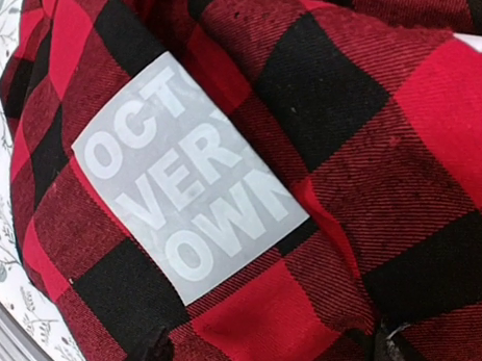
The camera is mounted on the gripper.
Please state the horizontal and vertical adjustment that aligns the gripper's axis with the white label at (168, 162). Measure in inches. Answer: left by 1.3 inches / up by 1.6 inches
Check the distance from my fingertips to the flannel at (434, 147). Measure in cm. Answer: ~7.0 centimeters
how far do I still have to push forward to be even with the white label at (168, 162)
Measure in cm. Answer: ~3.7 centimeters
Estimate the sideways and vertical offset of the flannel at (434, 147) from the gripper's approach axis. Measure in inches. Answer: right by 1.6 inches / up by 2.2 inches
